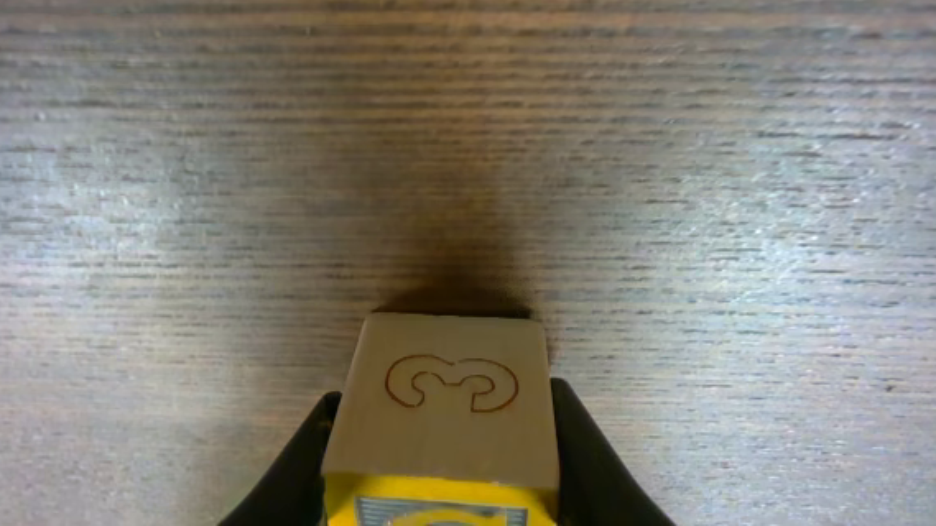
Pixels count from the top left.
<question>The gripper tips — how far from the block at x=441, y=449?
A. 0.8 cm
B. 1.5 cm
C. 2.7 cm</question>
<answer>C</answer>
